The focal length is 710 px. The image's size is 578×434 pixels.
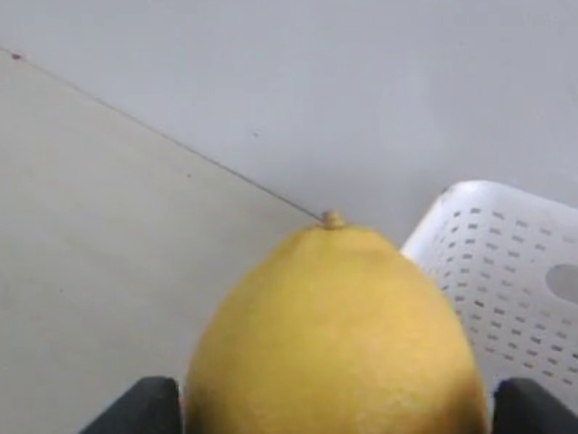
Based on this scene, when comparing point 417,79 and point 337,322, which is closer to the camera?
point 337,322

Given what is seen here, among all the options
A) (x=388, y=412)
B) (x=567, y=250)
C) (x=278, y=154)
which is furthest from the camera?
(x=278, y=154)

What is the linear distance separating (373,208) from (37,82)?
279 millimetres

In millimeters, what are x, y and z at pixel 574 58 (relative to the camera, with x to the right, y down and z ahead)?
(107, -59, 264)

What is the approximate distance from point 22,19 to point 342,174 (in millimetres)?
271

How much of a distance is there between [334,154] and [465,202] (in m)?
0.105

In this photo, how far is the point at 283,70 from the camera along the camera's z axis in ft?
1.209

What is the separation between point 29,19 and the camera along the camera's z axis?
0.504m

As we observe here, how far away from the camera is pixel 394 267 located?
120 millimetres

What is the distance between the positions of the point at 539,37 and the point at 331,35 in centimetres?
10.2

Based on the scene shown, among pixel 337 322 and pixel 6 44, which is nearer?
pixel 337 322

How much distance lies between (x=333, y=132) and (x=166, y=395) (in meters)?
0.273

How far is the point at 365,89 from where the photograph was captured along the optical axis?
0.339m

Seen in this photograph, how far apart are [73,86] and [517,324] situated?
352 mm

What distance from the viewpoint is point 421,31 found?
30.2cm

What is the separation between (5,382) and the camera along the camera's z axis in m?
0.323

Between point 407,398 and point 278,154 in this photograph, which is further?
point 278,154

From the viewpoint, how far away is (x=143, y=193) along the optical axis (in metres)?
0.428

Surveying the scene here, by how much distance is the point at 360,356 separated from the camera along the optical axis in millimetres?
105

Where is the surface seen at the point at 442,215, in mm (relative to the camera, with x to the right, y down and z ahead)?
(60, -1, 278)

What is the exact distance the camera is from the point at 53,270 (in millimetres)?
379

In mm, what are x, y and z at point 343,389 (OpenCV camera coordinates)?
(8, 25, 103)

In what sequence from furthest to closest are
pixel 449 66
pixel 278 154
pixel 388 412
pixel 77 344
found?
pixel 278 154 → pixel 77 344 → pixel 449 66 → pixel 388 412
